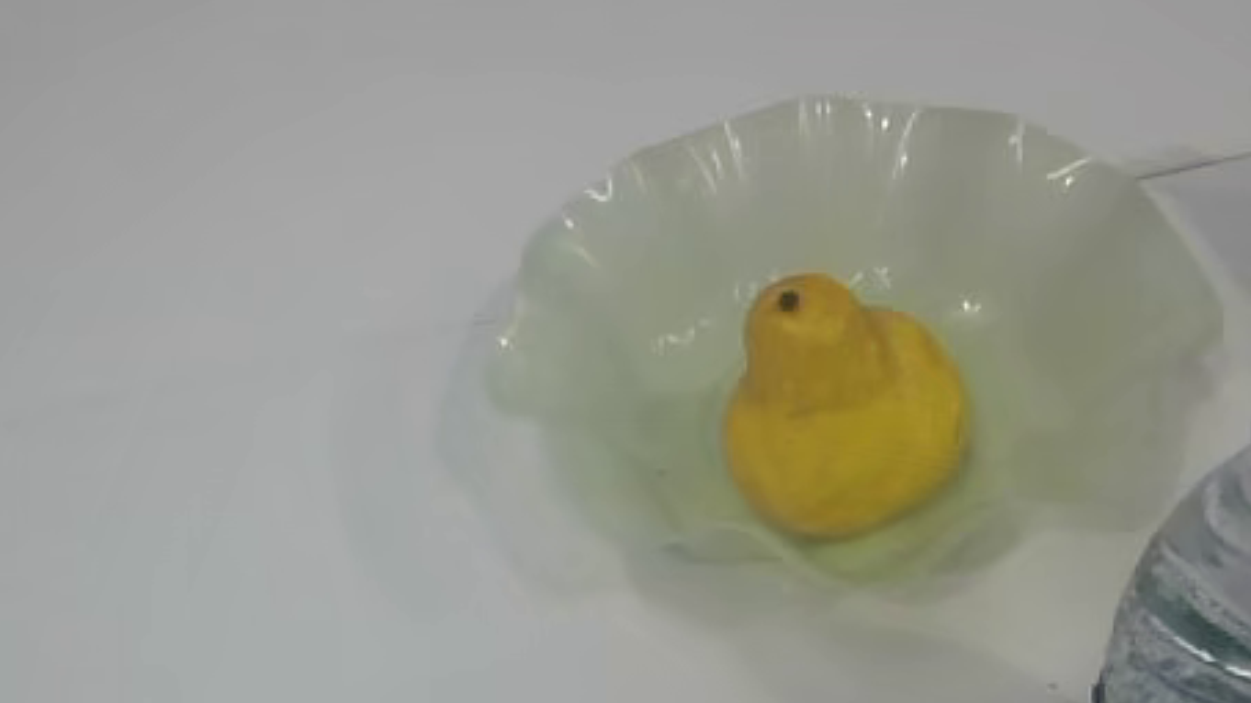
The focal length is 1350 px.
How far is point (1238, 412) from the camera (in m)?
0.450
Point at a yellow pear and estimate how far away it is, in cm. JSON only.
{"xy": [841, 412], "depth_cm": 39.0}
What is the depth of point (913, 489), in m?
0.405
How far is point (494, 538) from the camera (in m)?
0.451
